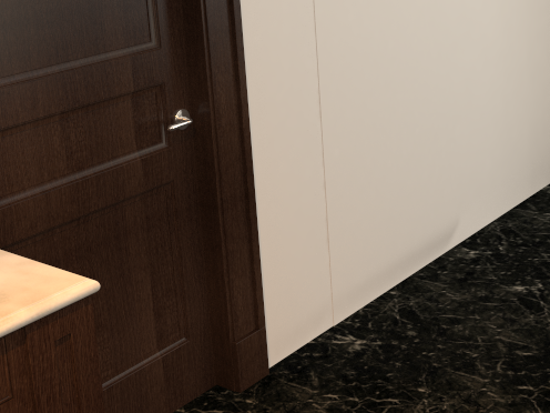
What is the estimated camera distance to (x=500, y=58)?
14.3 ft

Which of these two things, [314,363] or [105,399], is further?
[314,363]

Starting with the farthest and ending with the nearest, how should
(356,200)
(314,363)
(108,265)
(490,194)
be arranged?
(490,194), (356,200), (314,363), (108,265)

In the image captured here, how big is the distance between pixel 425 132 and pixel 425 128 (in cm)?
2

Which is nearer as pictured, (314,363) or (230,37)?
(230,37)

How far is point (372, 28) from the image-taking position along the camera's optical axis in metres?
3.54

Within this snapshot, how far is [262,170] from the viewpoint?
319cm

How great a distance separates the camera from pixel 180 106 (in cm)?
296

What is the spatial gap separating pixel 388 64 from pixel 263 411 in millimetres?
1355

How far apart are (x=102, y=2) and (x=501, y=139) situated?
2363 millimetres

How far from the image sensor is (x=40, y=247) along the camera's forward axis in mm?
2664

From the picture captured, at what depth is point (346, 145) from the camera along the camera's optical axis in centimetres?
353

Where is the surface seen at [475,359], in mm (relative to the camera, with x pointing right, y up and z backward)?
(667, -502, -3346)

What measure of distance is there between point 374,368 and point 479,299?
65 centimetres

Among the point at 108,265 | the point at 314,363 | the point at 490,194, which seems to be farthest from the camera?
the point at 490,194

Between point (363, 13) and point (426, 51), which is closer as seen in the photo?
point (363, 13)

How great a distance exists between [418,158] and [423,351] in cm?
85

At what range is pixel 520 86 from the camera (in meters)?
4.54

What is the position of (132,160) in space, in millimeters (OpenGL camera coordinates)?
(-414, 134, -2850)

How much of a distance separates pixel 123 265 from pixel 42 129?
1.71 ft

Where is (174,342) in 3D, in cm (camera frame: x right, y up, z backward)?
(-31, -42, -313)

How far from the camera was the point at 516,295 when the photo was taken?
12.4 ft

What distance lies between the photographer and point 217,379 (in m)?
3.30
